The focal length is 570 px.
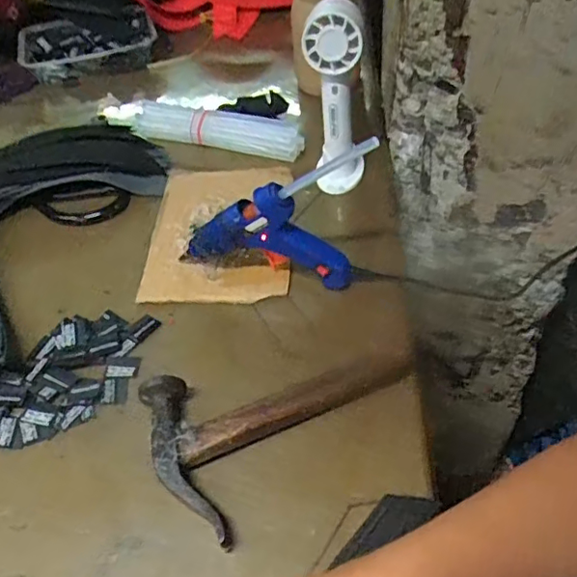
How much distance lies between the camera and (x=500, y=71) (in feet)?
1.466

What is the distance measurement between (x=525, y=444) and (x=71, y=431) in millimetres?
738

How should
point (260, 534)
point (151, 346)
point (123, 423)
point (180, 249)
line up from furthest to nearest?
point (180, 249)
point (151, 346)
point (123, 423)
point (260, 534)

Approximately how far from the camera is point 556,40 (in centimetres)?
42.8

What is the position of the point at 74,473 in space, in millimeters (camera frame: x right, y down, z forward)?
(-146, 126, 393)

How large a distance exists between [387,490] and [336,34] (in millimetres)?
364

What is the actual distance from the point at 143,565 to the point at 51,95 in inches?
24.06

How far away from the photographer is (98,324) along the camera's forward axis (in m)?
0.473

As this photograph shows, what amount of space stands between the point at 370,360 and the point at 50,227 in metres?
0.347

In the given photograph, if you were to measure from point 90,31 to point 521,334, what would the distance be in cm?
70.7

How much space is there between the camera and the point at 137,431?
41.0 cm

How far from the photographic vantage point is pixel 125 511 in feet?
1.226

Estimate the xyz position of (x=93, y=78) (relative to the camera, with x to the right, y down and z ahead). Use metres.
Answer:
(-0.251, -0.269, 0.741)

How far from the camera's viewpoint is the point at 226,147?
2.015 ft

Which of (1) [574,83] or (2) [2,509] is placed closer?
(2) [2,509]

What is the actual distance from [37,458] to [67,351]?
0.276 ft

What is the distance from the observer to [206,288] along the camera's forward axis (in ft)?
1.603

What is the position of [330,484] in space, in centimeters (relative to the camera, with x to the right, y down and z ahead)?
(2.7, 12.8, 36.9)

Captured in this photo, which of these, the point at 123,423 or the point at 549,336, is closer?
the point at 123,423

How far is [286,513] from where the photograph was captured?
35.9cm

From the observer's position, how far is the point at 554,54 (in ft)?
1.430

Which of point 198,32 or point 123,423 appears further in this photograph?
point 198,32

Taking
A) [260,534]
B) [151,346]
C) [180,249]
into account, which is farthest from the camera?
[180,249]
